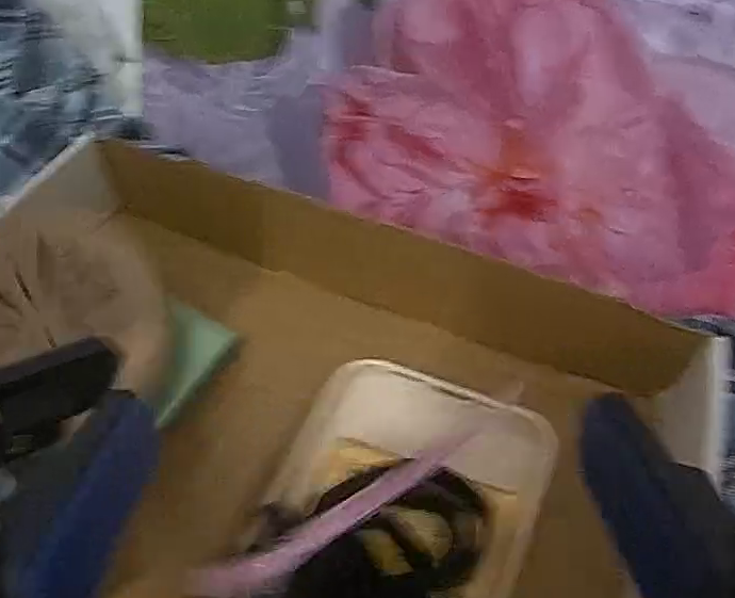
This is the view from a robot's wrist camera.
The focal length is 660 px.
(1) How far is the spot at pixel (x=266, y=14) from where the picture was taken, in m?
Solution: Around 0.243 metres.
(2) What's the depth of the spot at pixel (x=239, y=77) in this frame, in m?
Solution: 0.264 metres, roughly.
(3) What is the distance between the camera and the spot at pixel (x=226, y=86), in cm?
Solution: 26.9 centimetres from the camera.
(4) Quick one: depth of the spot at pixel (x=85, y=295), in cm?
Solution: Depth: 20.0 centimetres.
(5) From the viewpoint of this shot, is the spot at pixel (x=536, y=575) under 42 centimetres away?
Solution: yes
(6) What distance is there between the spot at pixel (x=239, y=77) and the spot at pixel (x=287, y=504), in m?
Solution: roughly 0.176 metres
